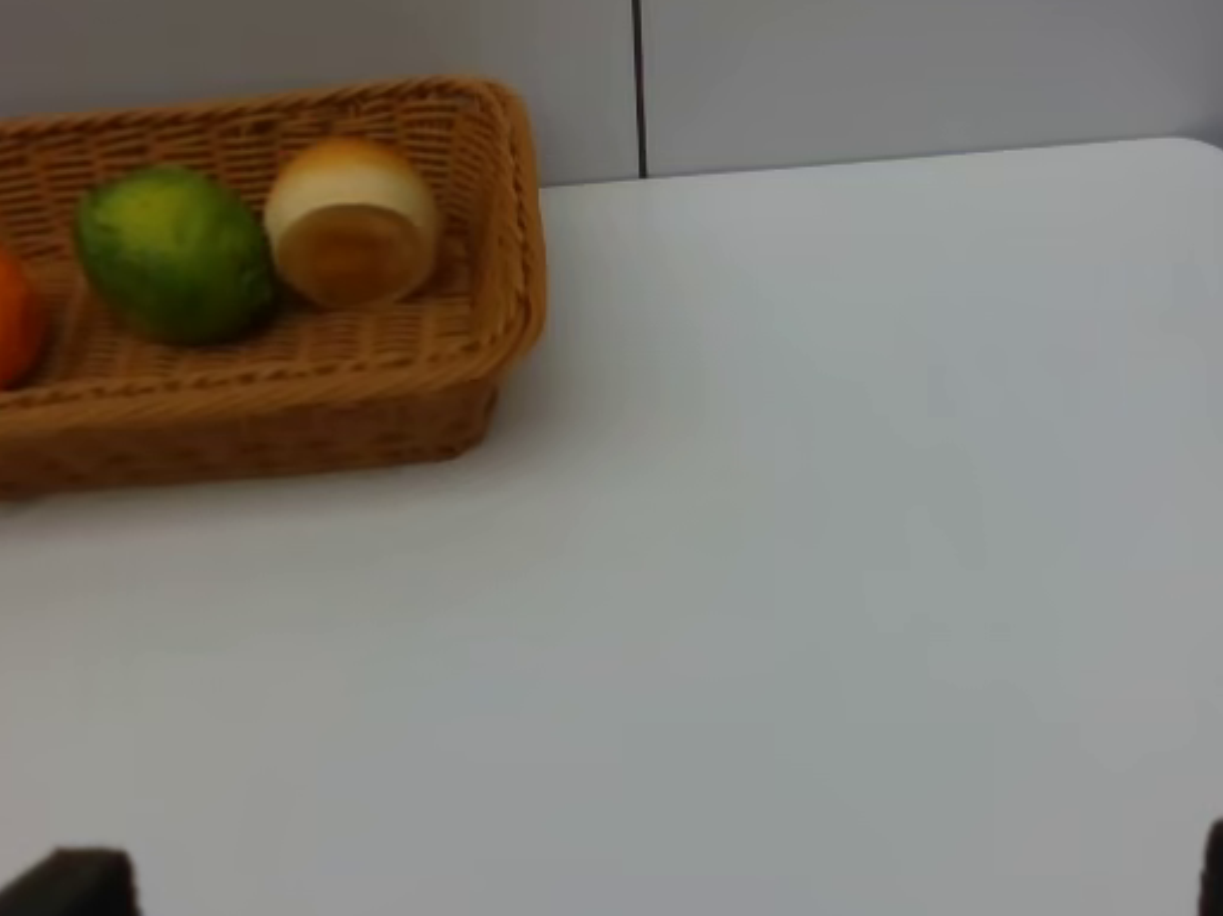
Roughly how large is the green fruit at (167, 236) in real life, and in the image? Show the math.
Physical size ≈ 7.0 cm
Edge pixels: (140, 170), (211, 342)
Apparent size = √((211 - 140)² + (342 - 170)²) = 186 px
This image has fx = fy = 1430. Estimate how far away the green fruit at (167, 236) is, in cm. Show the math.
Depth = focal length × physical size / apparent size = 1430 × 7.0 / 186 = 53.8 cm
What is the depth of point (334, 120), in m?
0.624
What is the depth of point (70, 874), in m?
0.110
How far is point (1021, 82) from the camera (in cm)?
64.9
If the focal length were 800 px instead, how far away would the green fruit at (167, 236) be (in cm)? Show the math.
Depth = focal length × physical size / apparent size = 800 × 7.0 / 186 = 30.1 cm
